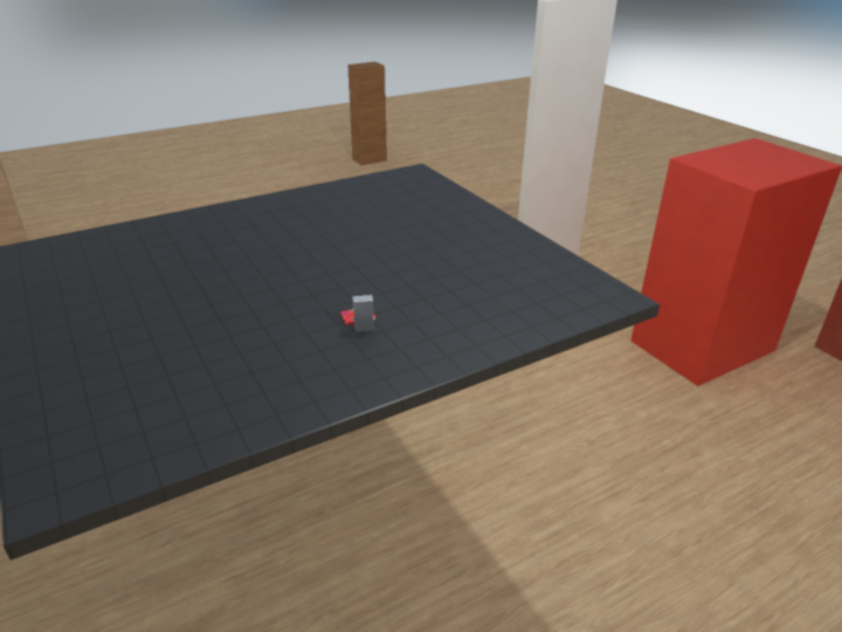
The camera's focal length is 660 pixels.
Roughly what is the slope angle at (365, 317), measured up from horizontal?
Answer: 90°.
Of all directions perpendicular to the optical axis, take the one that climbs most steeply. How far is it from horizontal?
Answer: 57°.
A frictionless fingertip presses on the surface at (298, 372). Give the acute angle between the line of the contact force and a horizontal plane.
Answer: 90°.
